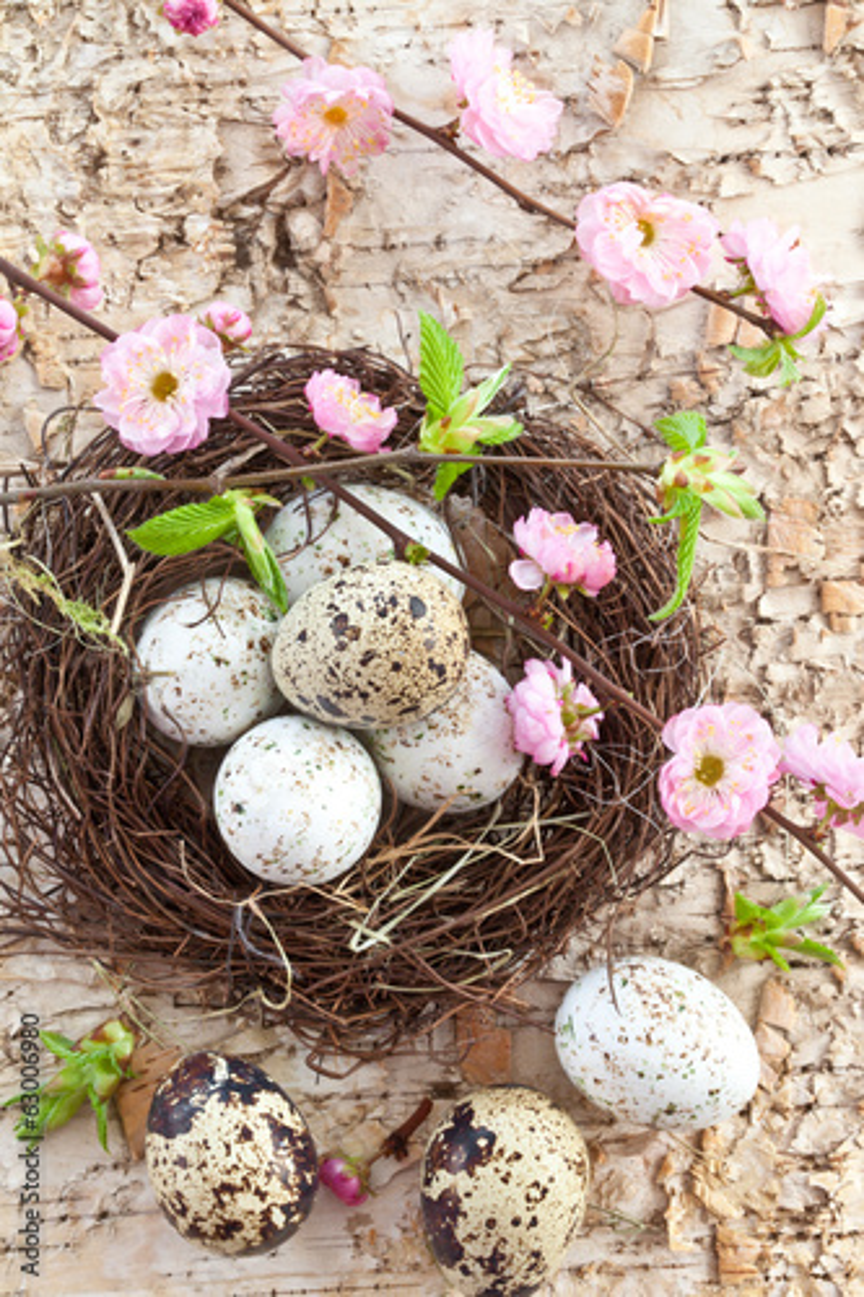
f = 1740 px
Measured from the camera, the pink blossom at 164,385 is 26 cm away.
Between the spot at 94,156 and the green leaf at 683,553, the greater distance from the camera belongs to the spot at 94,156.
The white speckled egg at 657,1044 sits 28 cm from the camera.
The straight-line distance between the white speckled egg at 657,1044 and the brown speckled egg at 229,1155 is 7 cm.
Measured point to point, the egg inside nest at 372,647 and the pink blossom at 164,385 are 5 cm apart.
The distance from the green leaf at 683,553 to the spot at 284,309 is 10 cm.
